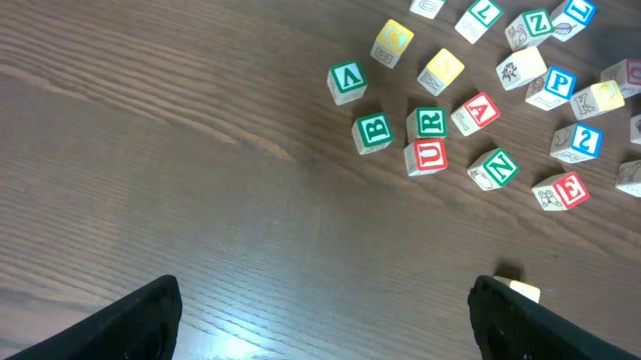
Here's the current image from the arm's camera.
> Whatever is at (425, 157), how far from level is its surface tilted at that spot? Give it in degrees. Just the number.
3
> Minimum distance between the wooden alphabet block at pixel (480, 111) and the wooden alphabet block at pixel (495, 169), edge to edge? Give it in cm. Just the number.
2.4
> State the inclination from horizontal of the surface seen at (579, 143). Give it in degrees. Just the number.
3
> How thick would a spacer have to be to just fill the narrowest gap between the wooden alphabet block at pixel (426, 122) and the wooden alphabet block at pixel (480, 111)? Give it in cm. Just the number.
1.9
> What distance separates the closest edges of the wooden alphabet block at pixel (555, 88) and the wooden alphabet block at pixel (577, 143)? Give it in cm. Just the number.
2.4
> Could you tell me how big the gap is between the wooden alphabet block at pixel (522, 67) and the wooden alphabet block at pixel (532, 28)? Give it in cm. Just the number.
1.1
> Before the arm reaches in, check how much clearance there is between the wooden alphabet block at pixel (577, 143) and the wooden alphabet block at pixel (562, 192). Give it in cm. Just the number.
1.9
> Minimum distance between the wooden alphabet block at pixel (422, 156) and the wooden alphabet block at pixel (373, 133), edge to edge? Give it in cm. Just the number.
1.8
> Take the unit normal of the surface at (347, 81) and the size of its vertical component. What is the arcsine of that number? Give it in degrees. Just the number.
88
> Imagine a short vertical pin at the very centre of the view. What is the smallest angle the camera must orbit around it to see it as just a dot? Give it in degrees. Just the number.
10
